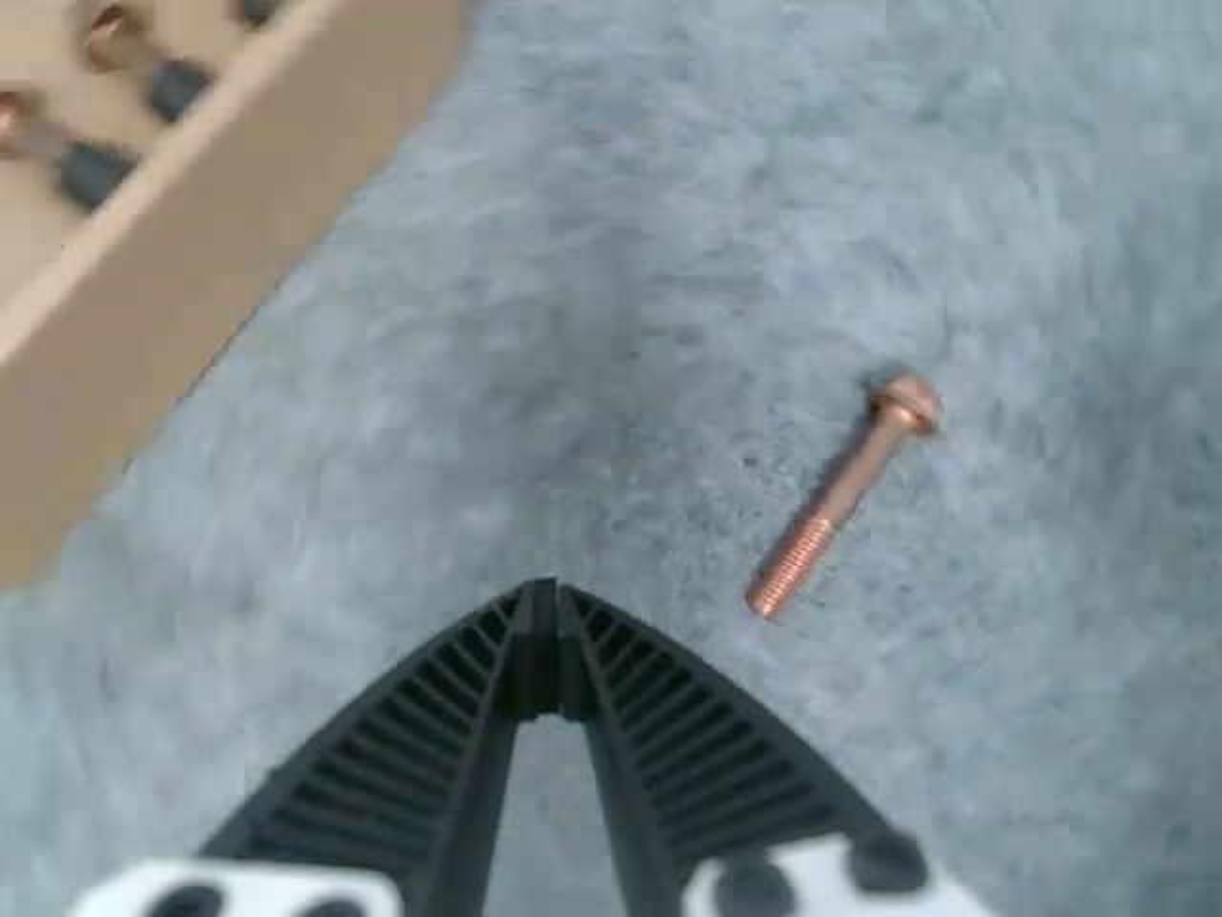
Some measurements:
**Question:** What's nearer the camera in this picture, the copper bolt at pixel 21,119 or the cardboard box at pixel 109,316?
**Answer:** The cardboard box

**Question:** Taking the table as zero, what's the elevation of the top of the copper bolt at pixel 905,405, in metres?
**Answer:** Approx. 0.016 m

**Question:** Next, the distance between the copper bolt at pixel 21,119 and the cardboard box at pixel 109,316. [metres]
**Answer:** Approx. 0.093 m

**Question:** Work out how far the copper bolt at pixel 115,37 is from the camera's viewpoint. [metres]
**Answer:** Approx. 0.232 m

